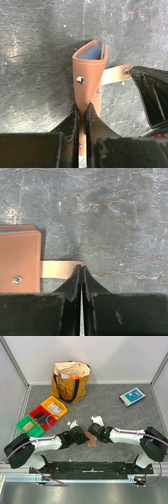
- the holder near x=90, y=74 distance from fingertips: 5.0 cm
- L/R offset to the metal snap near x=80, y=79: left: 0.2 cm
